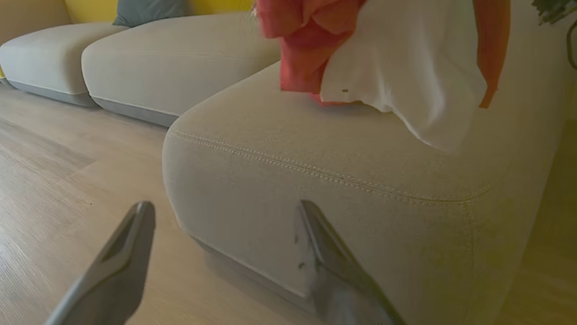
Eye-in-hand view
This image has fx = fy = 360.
Query: i need the depth for the spot at (175, 15)
Report lengths in cm.
Result: 166
Query: i need the depth for the seat near (352, 194)
Report lengths in cm.
Result: 44
Query: i need the depth for the spot at (394, 288)
Report lengths in cm.
Result: 44
